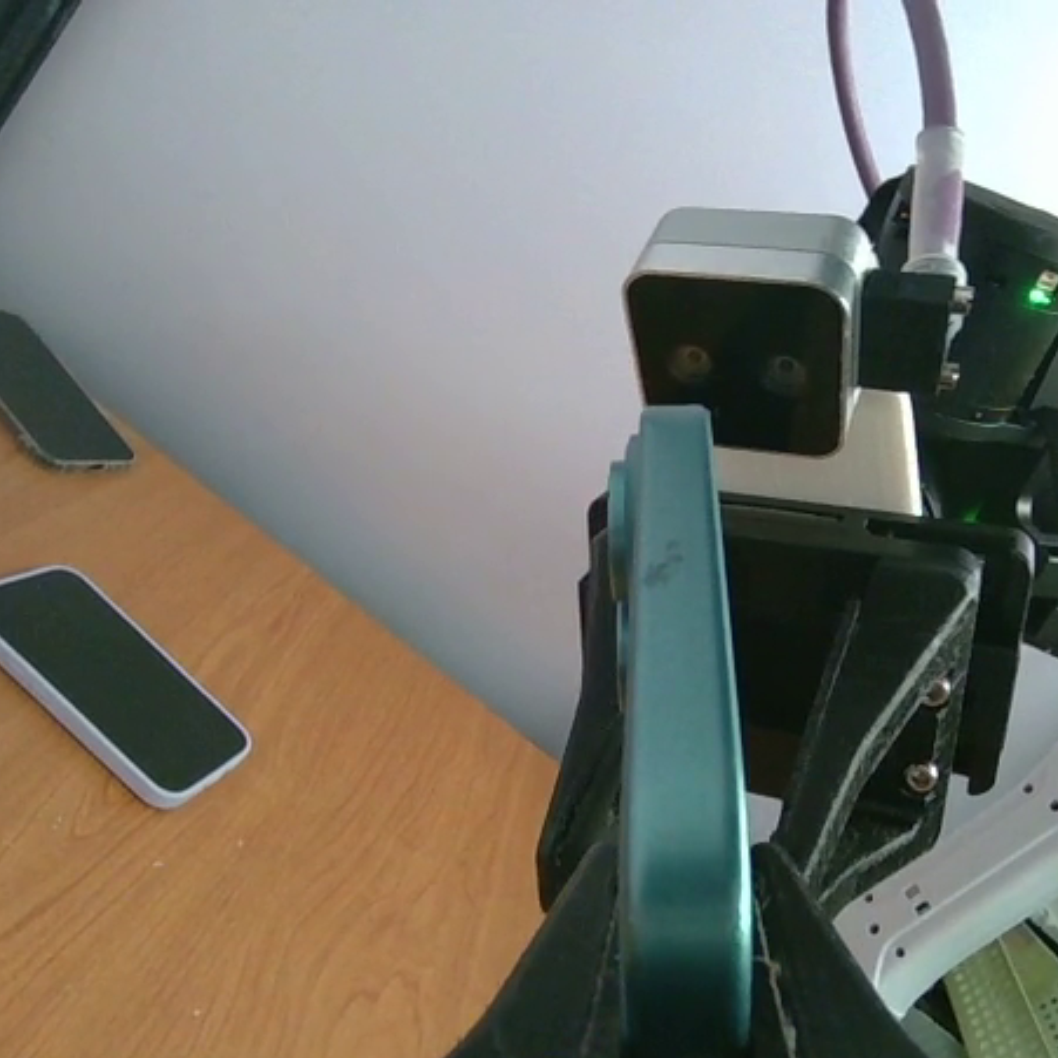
### From end to end, how long is the phone at (x=57, y=634)? Round it.
15cm

